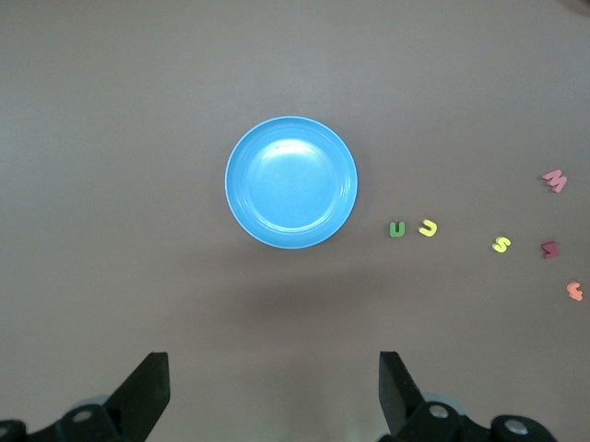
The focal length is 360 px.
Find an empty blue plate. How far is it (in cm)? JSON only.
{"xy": [292, 181], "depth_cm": 55.1}
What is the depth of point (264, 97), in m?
0.534
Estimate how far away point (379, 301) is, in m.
0.587
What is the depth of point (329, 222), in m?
0.551
